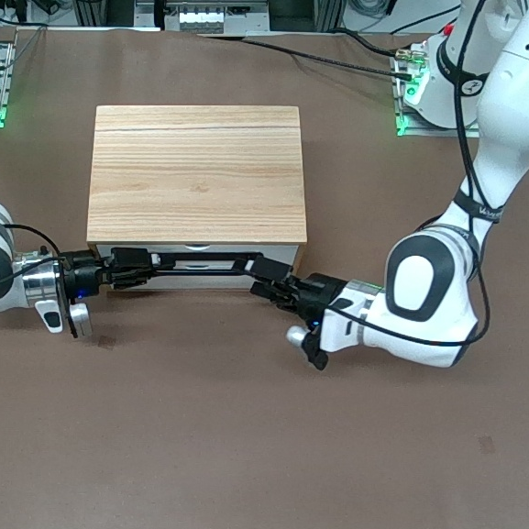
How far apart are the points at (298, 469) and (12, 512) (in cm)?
49.4
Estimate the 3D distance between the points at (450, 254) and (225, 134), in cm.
43.9
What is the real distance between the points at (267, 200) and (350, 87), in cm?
51.0
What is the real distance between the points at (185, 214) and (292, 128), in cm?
24.2
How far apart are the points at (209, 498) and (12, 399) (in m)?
0.393
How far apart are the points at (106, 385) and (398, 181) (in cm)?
71.4
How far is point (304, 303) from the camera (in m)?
0.873
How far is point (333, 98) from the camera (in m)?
1.286
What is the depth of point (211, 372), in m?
1.091
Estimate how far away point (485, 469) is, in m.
1.031
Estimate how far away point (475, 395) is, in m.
1.078
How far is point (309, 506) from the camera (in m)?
1.015
